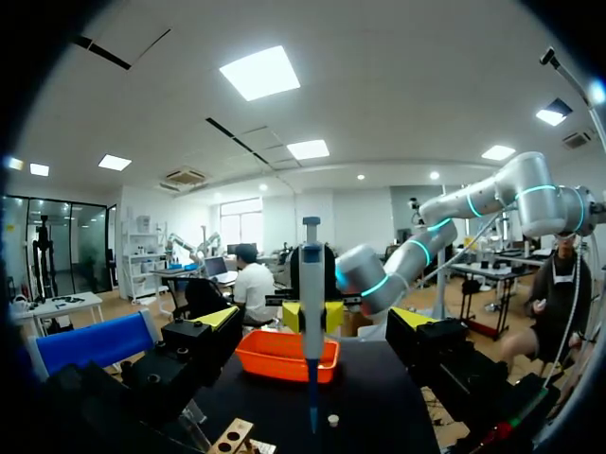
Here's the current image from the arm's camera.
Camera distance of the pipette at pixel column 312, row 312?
0.18 metres.

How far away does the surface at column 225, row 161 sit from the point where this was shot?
3.18 metres.

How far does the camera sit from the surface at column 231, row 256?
5.48 metres.

